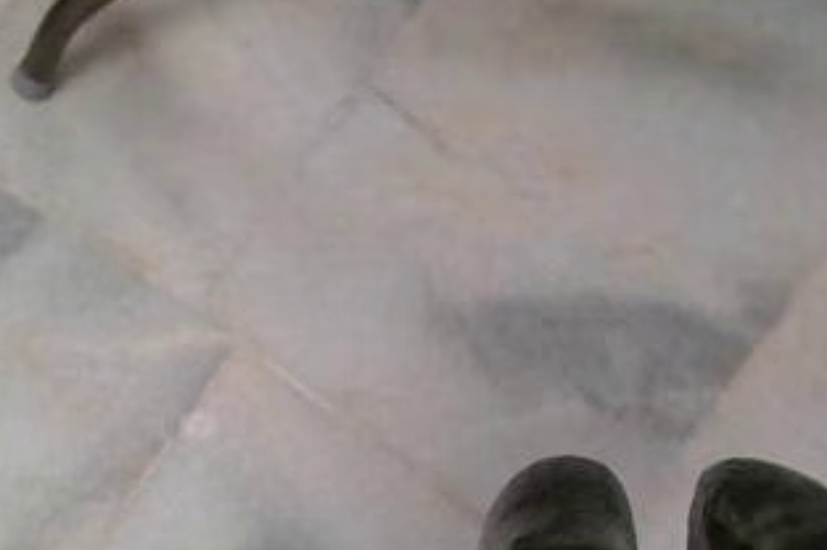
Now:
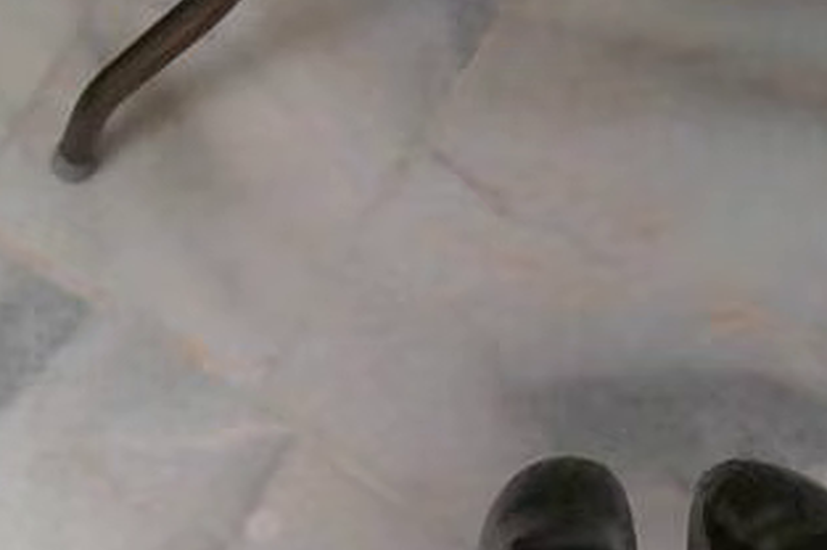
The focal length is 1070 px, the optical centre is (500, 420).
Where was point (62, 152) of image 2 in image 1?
[23, 70]
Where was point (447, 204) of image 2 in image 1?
[389, 139]
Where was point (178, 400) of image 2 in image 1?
[123, 307]
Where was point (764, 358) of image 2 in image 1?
[670, 290]
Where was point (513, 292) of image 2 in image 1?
[446, 221]
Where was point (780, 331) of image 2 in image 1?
[685, 267]
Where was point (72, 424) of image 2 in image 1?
[19, 326]
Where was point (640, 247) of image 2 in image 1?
[564, 186]
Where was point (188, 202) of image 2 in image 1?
[143, 125]
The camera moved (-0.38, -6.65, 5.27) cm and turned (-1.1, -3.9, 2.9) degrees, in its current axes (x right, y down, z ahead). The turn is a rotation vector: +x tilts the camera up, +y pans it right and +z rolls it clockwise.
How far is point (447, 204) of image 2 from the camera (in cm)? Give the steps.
Same point in image 1: (389, 139)
Lens distortion: small
Without the rotation = (389, 139) rotated by (1.1, 3.9, -2.9) degrees = (447, 123)
Disparity in y = 123 - 204 = -81 px
Pixels from centre = 123 - 420 = -297 px
Depth = (focal length * move down - pixels from centre * move ahead) / disparity = (1070 * (-6.65) - (-297) * 5.27) / (-81) = (-7115.5 - (-1565.19)) / (-81) = -5550.31 / (-81) = 68.5 cm
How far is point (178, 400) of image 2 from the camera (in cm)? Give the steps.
Same point in image 1: (123, 307)
Lens distortion: small
Without the rotation = (123, 307) rotated by (1.1, 3.9, -2.9) degrees = (197, 306)
Disparity in y = 306 - 400 = -94 px
Pixels from centre = 306 - 420 = -114 px
Depth = (focal length * move down - pixels from centre * move ahead) / disparity = (1070 * (-6.65) - (-114) * 5.27) / (-94) = (-7115.5 - (-600.78)) / (-94) = -6514.72 / (-94) = 69.3 cm
